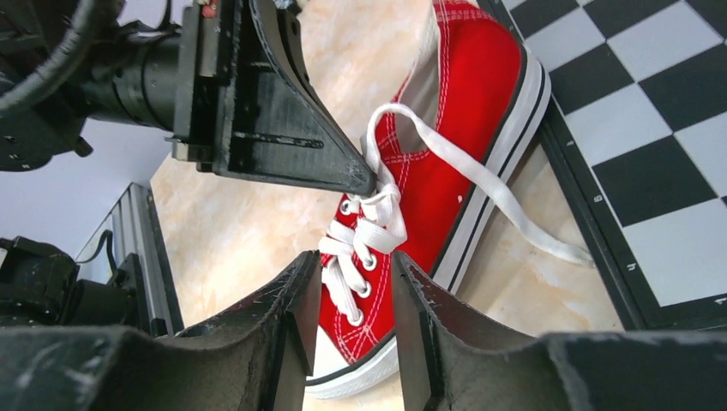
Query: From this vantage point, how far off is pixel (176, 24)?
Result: 210 mm
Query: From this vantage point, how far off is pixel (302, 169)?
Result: 205 mm
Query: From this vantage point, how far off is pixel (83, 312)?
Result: 411 mm
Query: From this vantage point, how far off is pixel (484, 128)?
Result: 192 mm
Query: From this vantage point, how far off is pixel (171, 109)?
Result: 206 mm
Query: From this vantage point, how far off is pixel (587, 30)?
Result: 216 mm
